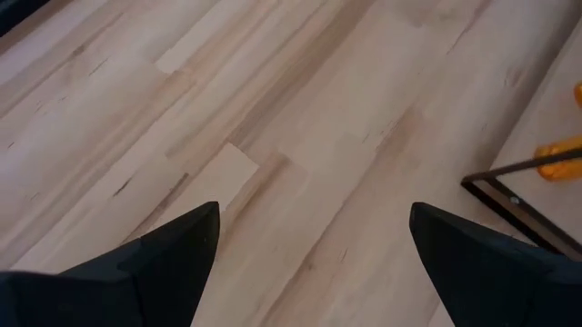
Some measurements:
The orange-bodied bottle at [565, 171] lies ahead of the gripper tips, along the gripper axis, by 6.7 inches.
The side of the gripper that the orange-bodied bottle at [565, 171] is on is the right.
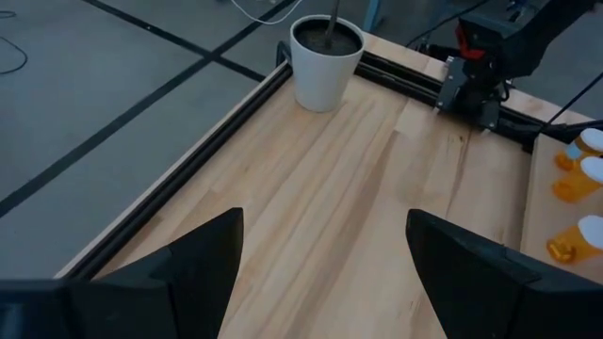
The white cap at [587, 229] lies ahead of the gripper tips, along the gripper axis, by 9.3 inches.
The side of the gripper that the white cap at [587, 229] is on is the right.
